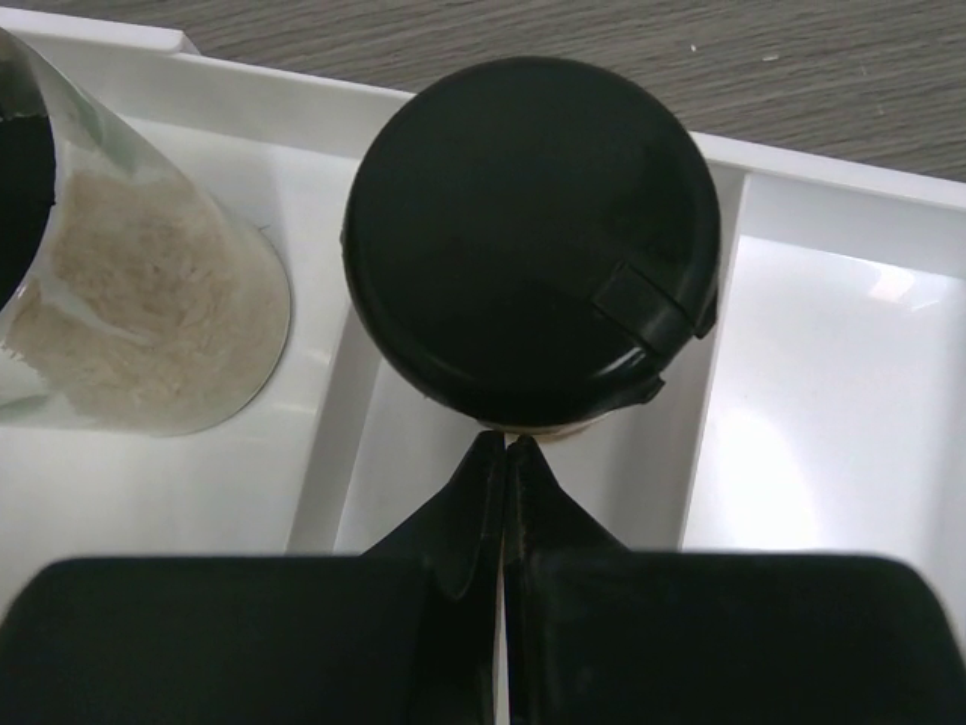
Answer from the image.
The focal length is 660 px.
[request] Grasp planning: width of the tiny dark black-capped bottle at pixel (530, 234) (metres)? Answer in JSON.
[reply] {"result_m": 0.040}
[request] Which is the more distant of the tiny dark black-capped bottle at pixel (530, 234) and the tray? Answer in JSON.
[reply] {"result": "tray"}
[request] How far do you reckon the tray at pixel (898, 416) is from the tiny dark black-capped bottle at pixel (530, 234) (metres)? Answer in JSON.
[reply] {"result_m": 0.139}
